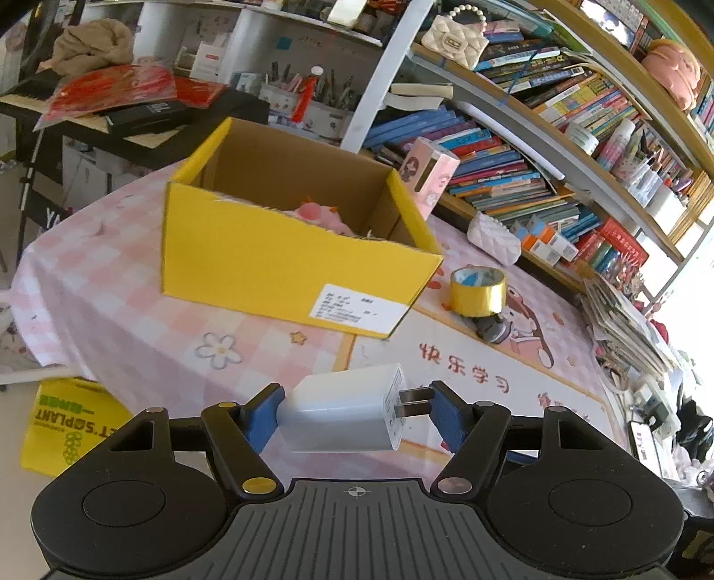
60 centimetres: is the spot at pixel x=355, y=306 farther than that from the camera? no
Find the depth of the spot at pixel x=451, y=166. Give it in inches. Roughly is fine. 19 inches
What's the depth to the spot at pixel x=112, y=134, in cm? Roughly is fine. 41 centimetres
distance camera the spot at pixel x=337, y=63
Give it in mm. 792 millimetres
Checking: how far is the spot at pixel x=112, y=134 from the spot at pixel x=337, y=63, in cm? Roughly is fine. 68 centimetres
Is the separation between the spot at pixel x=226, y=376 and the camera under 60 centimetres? yes
